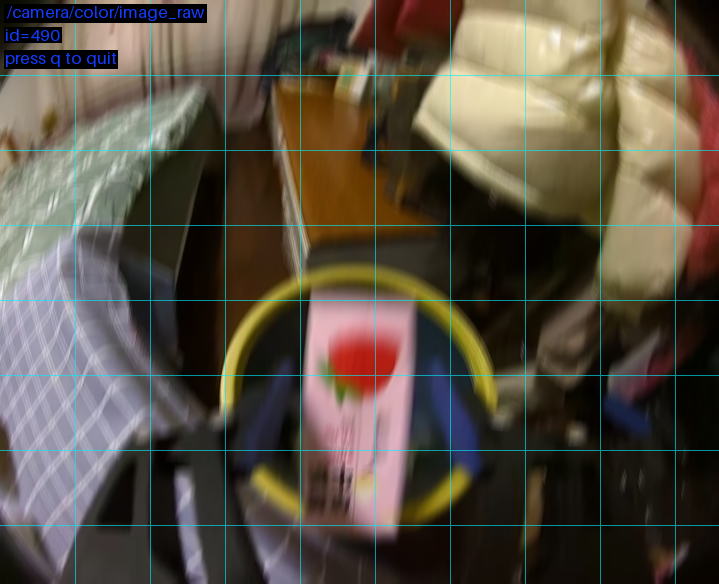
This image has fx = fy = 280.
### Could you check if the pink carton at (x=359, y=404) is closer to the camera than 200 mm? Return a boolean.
True

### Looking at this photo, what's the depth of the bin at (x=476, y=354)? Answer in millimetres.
241

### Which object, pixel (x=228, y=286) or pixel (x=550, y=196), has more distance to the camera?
pixel (x=228, y=286)

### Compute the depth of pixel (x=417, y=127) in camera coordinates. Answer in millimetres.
346

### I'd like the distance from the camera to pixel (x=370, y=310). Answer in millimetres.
113

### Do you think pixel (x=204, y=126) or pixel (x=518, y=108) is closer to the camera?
pixel (x=518, y=108)

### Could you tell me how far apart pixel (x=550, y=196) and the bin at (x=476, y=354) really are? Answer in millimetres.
172

